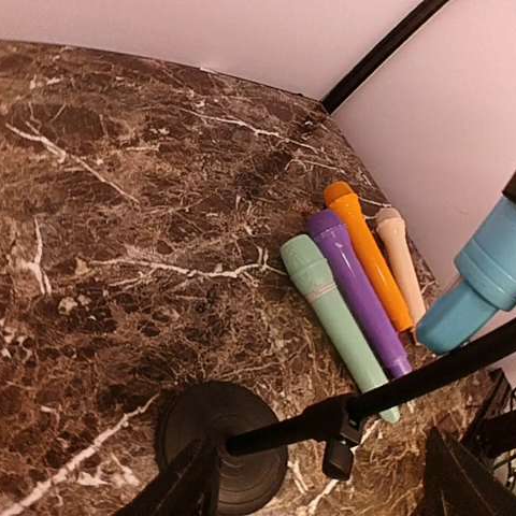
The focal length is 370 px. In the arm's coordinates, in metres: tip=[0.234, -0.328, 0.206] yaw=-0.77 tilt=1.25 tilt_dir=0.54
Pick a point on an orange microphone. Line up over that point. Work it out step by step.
Orange microphone: at (342, 201)
Where the gripper would land: (148, 487)
Gap right in the picture ~ 0.165 m
Gap up in the picture ~ 0.387 m
Picture right, in the arm's axes = (cos(yaw), sin(yaw)) = (cos(-0.77), sin(-0.77)) = (0.718, -0.696)
Picture up, in the arm's axes = (-sin(yaw), cos(yaw)) = (0.696, 0.718)
Move = gap right * picture right + gap up * picture up = 0.165 * (0.718, -0.696) + 0.387 * (0.696, 0.718) = (0.388, 0.163) m
Target = tip + move = (0.234, -0.328) + (0.388, 0.163) = (0.622, -0.165) m
Length of the move = sqrt(0.388**2 + 0.163**2) = 0.421 m
Already lined up (within 0.02 m)? 0.421 >= 0.02, so no
